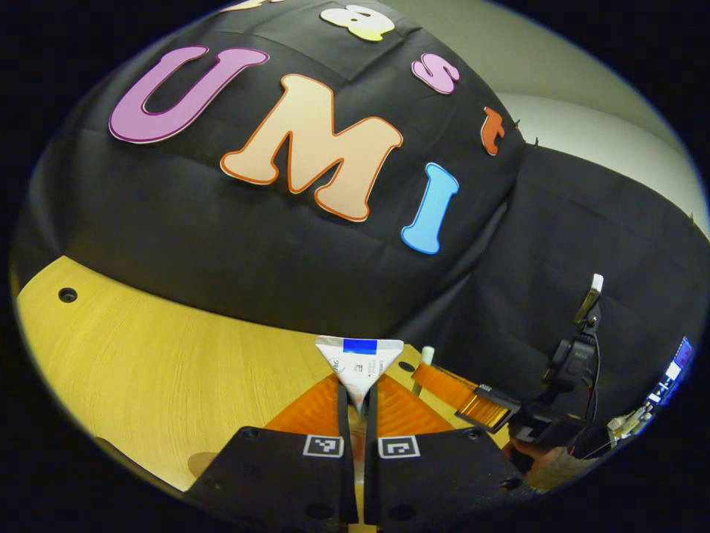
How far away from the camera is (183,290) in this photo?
39.8 centimetres

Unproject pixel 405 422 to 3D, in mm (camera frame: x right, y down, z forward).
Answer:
(21, 74, 78)

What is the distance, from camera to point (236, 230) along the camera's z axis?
1.352 feet

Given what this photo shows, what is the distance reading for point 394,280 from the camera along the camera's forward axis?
626mm

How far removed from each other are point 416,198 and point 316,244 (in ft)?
0.970

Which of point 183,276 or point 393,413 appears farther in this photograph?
point 183,276

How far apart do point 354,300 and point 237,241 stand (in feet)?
1.071

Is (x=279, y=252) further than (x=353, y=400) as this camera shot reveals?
Yes

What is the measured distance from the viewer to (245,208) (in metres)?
0.404

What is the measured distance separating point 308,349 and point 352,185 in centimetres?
43.0

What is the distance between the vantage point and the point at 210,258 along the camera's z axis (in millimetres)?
406

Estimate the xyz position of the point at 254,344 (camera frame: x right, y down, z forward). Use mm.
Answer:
(-208, 179, 431)

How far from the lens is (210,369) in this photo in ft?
0.976

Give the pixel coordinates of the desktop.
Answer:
(148, 369)

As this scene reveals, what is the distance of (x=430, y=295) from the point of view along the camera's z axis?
726 mm

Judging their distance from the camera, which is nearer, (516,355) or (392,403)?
(392,403)

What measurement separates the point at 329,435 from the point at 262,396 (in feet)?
1.022

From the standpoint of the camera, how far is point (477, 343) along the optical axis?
0.736 metres
